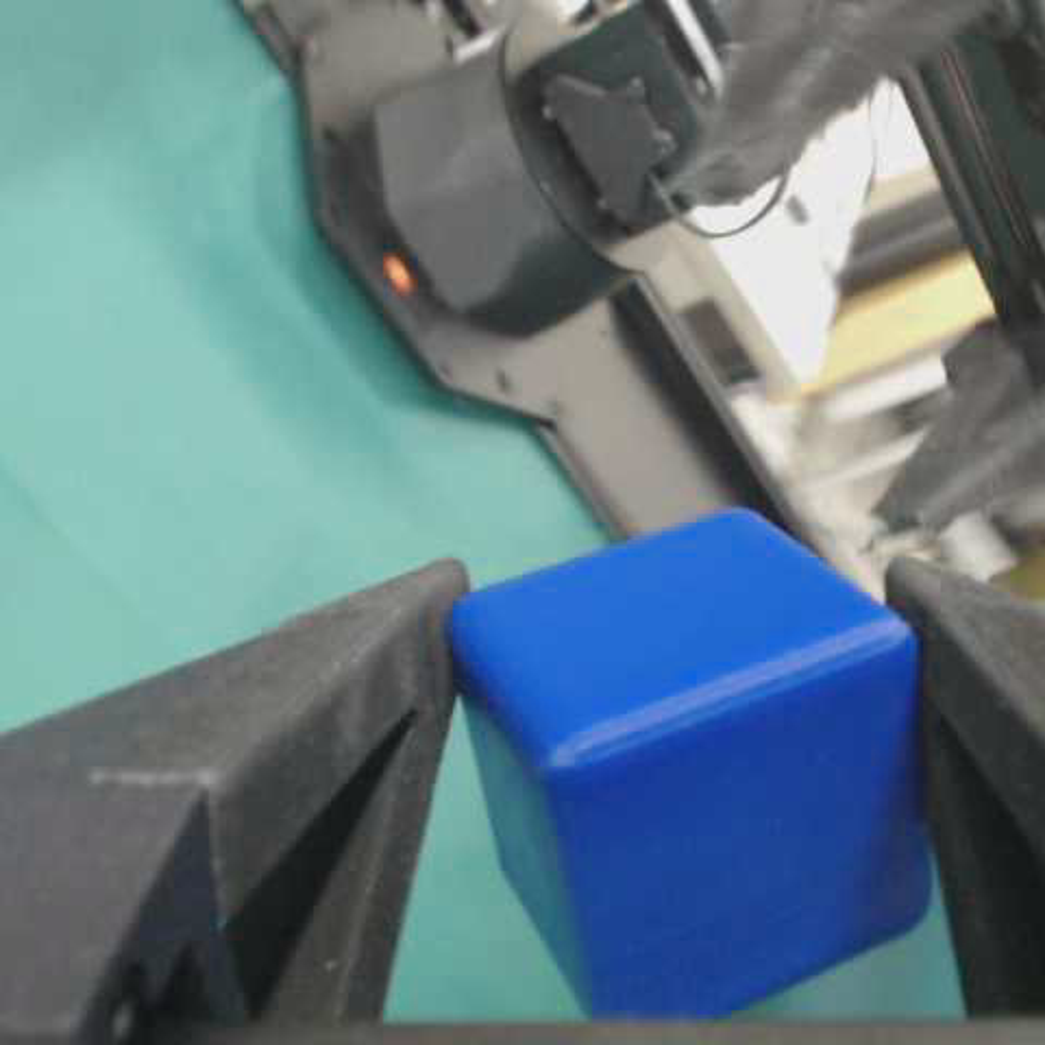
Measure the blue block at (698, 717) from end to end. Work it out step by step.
Actual span ≈ 4.5 cm
Edges: (644, 541), (781, 986)
Apparent span = √((781 − 644)² + (986 − 541)²) = 466 px
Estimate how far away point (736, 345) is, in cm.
98.3
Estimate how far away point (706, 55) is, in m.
0.569
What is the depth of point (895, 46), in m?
0.223
